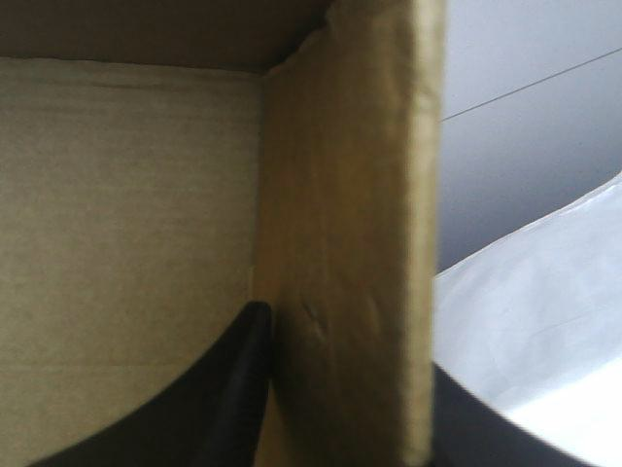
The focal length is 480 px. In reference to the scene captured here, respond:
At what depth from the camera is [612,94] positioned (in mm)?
234

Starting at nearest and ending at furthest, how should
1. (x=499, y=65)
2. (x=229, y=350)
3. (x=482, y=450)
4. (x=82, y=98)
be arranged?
(x=482, y=450) < (x=229, y=350) < (x=82, y=98) < (x=499, y=65)

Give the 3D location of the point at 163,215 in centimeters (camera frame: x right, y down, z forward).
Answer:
(-4.5, 0.1, 14.9)

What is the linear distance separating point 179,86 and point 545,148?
0.590 ft

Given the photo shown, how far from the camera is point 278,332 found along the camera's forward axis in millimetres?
123

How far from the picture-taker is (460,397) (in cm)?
7.9

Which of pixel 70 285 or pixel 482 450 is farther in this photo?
pixel 70 285

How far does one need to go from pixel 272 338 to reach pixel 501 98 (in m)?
0.168

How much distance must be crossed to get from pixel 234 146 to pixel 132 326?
6.5 centimetres

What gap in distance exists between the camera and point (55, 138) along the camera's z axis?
0.145 meters

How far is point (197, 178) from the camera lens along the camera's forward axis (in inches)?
5.86

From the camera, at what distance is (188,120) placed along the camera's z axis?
0.147 m

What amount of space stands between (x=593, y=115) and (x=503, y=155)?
0.047 metres

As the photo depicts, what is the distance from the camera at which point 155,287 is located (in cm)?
15.1

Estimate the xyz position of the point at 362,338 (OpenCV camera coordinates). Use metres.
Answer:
(0.009, 0.021, 0.079)

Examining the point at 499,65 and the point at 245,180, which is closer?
the point at 245,180

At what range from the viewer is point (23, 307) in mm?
150

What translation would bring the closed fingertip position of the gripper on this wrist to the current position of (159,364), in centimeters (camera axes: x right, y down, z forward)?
(-4.9, 1.7, 3.2)

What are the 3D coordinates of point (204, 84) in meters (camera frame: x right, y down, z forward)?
(-0.032, -0.038, 0.146)

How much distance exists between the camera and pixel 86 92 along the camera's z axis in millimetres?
144

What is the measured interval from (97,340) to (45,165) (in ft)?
0.184

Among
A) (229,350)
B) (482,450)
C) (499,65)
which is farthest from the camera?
(499,65)

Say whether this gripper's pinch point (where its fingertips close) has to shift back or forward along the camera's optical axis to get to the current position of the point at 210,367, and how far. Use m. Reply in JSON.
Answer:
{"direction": "back", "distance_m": 0.036}

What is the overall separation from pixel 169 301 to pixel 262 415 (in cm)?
5.6

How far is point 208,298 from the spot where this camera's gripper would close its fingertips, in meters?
0.046

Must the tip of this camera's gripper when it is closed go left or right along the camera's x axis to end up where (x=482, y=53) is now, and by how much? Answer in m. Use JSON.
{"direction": "right", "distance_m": 0.078}

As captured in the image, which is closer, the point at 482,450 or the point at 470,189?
the point at 482,450
